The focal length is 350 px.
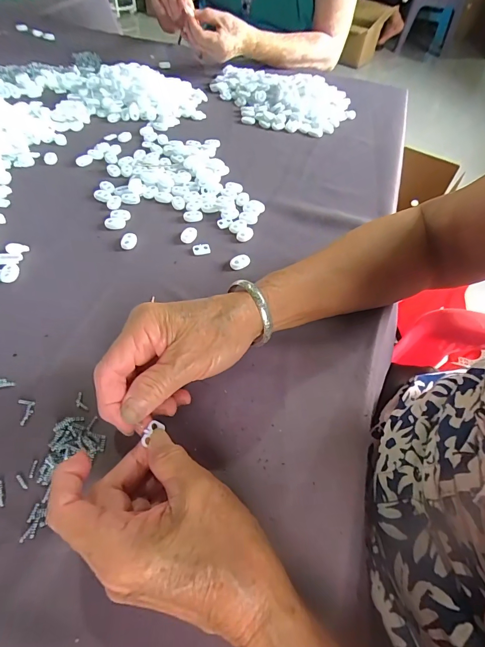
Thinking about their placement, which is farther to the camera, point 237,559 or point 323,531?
point 323,531

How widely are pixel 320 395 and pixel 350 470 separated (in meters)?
0.062

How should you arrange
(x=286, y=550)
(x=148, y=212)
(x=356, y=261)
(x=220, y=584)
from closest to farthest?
(x=220, y=584) → (x=286, y=550) → (x=356, y=261) → (x=148, y=212)

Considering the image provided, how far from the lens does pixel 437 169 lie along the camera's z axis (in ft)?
3.390

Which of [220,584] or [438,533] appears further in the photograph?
[438,533]

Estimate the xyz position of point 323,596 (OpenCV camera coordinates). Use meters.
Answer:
(0.048, 0.162, 0.209)

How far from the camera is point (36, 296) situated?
1.097 ft

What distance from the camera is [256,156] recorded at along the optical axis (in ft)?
1.666

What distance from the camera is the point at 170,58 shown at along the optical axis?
0.696 metres

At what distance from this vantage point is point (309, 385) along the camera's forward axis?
0.302 meters

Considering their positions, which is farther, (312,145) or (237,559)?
(312,145)

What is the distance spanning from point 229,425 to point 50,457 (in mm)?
130

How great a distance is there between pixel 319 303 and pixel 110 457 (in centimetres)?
20.1

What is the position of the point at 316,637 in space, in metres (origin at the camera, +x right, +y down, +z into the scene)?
(0.035, 0.147, 0.165)

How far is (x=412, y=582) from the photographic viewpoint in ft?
0.814

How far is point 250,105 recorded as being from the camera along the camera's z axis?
0.596 m

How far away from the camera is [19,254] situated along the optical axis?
36.0cm

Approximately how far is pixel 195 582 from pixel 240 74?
758 millimetres

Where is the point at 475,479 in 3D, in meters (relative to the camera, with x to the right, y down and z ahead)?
(0.141, 0.094, 0.213)

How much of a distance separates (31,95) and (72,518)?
2.191ft

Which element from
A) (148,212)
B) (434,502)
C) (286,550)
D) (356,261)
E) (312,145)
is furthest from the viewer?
(312,145)

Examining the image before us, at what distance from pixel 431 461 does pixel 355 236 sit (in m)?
0.197

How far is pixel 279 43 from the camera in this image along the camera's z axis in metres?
0.678
